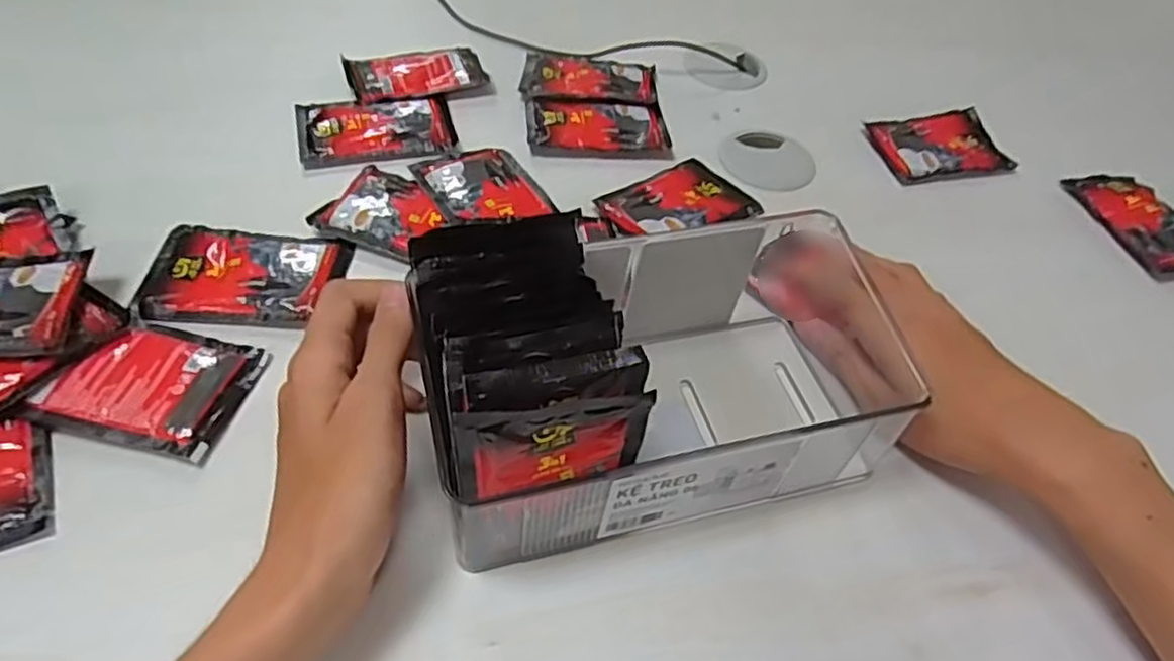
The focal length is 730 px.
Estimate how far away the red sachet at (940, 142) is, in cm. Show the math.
Endpoints: (864, 124), (1017, 166)
True size ≈ 11.7 cm
Size in the image = √((1017 - 864)² + (166 - 124)²) = 159 px
Distance = focal length × true size / size in the image = 730 × 11.7 / 159 = 53.7 cm
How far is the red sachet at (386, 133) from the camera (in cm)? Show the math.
Endpoints: (297, 137), (452, 123)
True size ≈ 10.4 cm
Size in the image = √((452 - 297)² + (137 - 123)²) = 156 px
Distance = focal length × true size / size in the image = 730 × 10.4 / 156 = 48.7 cm
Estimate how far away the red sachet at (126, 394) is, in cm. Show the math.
Endpoints: (13, 410), (271, 355)
True size ≈ 12.5 cm
Size in the image = √((271 - 13)² + (410 - 355)²) = 264 px
Distance = focal length × true size / size in the image = 730 × 12.5 / 264 = 34.6 cm
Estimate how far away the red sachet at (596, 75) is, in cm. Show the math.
Endpoints: (521, 76), (655, 80)
True size ≈ 10.2 cm
Size in the image = √((655 - 521)² + (80 - 76)²) = 134 px
Distance = focal length × true size / size in the image = 730 × 10.2 / 134 = 55.6 cm
